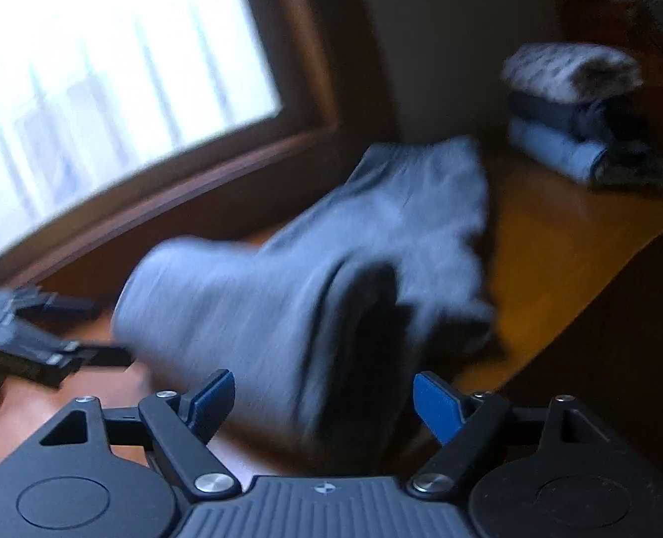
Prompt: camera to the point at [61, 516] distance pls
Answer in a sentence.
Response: The camera is separated from the point at [61, 516] by 3.7 centimeters.

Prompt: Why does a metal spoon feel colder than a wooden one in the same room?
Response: Metal conducts heat away from your hand faster than wood does, so it feels colder even at the same temperature.

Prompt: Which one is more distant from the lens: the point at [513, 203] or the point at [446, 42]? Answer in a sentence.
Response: Of the point at [513, 203] and the point at [446, 42], the one sitting further away is the point at [446, 42].

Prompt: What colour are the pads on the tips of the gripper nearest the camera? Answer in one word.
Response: Blue

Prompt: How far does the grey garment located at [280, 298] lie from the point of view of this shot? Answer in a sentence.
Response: From where the picture was taken, the grey garment located at [280, 298] is about 17.8 centimeters away.

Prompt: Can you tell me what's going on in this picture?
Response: A robot's gripper is in front of a partly lifted piece of cloth on a wooden surface by a bright window, with a folded stack of fabric in the background and another gripper at the left.

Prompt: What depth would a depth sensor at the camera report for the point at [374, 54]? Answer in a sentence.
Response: The point at [374, 54] has a depth from the camera of 49.4 centimeters.

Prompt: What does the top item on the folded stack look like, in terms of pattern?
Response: It has a mottled, speckled pattern of light and dark patches.

